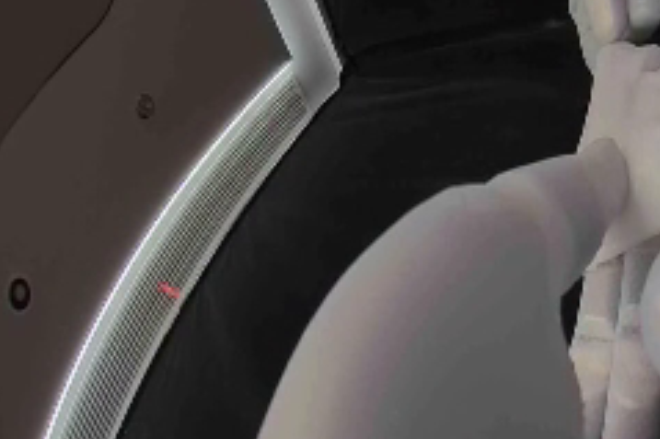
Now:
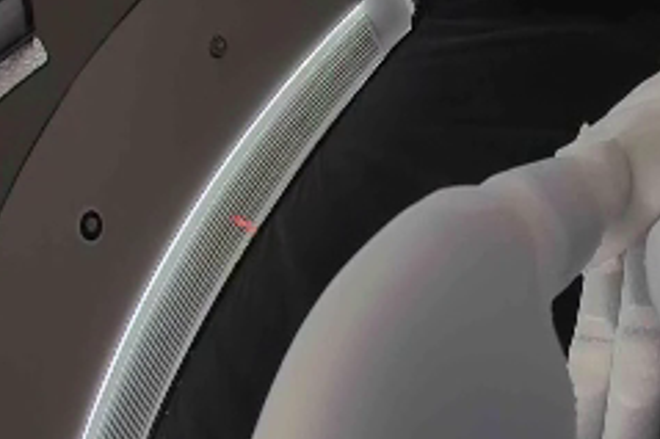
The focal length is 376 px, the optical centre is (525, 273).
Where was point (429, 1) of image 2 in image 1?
[356, 60]
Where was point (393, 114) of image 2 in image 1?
[321, 175]
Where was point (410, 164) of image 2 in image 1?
[339, 223]
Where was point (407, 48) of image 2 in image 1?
[334, 107]
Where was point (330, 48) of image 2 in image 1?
[257, 109]
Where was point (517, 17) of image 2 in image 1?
[441, 75]
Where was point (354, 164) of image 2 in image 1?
[284, 226]
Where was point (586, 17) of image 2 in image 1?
[507, 72]
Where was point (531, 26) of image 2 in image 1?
[454, 82]
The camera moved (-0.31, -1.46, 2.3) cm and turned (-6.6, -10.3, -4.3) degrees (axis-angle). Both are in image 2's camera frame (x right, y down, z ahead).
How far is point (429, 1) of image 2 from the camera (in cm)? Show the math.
Match in image 1: (356, 60)
Lens distortion: too large to triangulate
Depth: about 147.3 cm
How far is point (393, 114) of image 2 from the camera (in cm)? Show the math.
Match in image 1: (321, 175)
Lens distortion: too large to triangulate
Depth: about 117.8 cm
